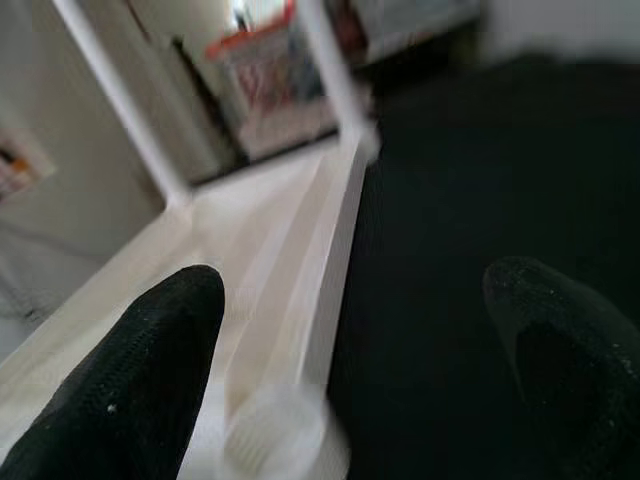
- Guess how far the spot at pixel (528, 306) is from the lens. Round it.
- 3in
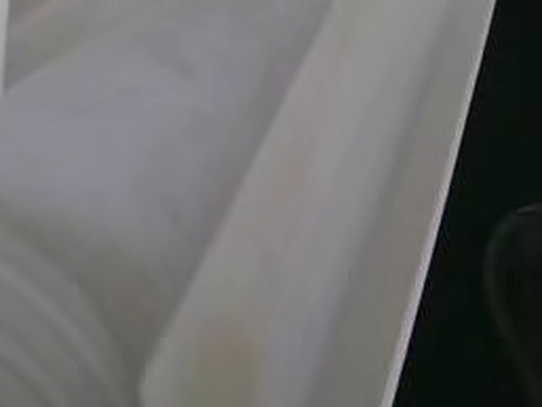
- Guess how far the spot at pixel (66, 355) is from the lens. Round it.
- 3in
